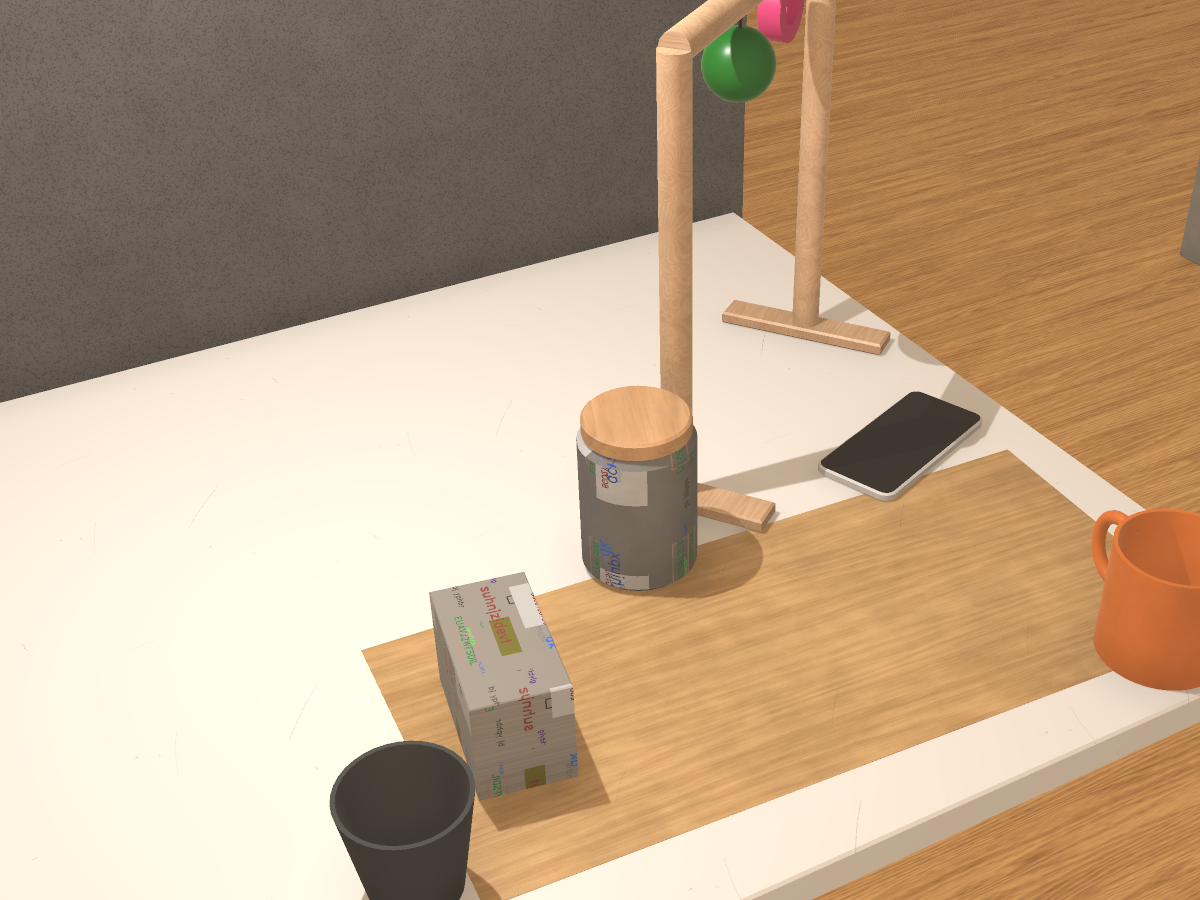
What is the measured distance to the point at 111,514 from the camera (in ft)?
4.082

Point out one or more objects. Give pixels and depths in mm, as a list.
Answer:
- ball [739,64]: 1110 mm
- mug [1145,606]: 1005 mm

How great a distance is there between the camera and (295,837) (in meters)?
0.952

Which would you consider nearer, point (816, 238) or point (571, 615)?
point (571, 615)

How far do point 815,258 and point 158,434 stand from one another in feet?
2.024

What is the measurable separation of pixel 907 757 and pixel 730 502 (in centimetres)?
28.8

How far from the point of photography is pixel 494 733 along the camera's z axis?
94.2cm

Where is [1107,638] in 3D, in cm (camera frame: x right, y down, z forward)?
(35.3, 13.1, 104.8)

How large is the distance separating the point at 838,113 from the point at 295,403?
9.325 feet

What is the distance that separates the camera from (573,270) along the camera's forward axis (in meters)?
1.574

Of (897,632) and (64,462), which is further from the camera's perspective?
(64,462)

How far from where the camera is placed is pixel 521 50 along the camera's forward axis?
57.46 inches

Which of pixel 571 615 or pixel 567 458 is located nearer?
pixel 571 615

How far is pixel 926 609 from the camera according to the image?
111.1cm

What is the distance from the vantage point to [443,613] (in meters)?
1.002

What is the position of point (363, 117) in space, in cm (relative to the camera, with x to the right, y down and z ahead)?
(-22.3, -31.3, 141.9)

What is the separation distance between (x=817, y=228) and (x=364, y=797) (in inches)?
28.09

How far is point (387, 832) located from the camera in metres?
0.925
